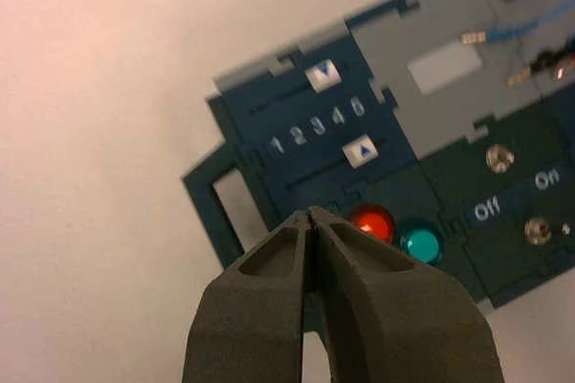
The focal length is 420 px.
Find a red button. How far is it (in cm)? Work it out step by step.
Pixel: (371, 218)
Endpoints: (355, 210), (393, 229)
Apparent span = sqrt((393 - 355)^2 + (229 - 210)^2) = 42 px
Physical span ≈ 2.7 cm
Distance = focal length * physical span / apparent span = 420 * 2.7 / 42 = 27.0 cm
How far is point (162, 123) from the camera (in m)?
0.36
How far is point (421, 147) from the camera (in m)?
0.28
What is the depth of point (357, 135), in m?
0.28
